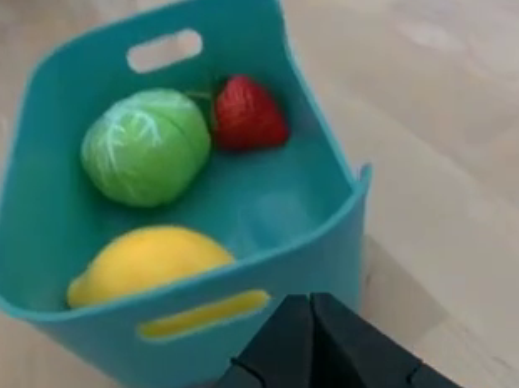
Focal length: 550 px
What's the distance to the red strawberry from the camera position? A rough figure will do. Reply in plain English.
=> The camera is separated from the red strawberry by 0.22 m.
Work out how far the yellow lemon is from the camera's viewpoint. A rough figure will do. Reply in plain English.
=> The camera is separated from the yellow lemon by 0.16 m.
How far away does the round light-green cabbage sit from the point where this was shot? A rough figure will do. Reply in plain English.
=> The camera is separated from the round light-green cabbage by 0.20 m.
Is the red strawberry's width under 0.01 m? Write 1 for yes and 0 for no.
=> 0
Please estimate how far the round light-green cabbage at column 148, row 146 lies from the red strawberry at column 250, row 111. A rough figure will do. Reply in plain English.
=> The Euclidean distance from the round light-green cabbage to the red strawberry measures 0.05 m.
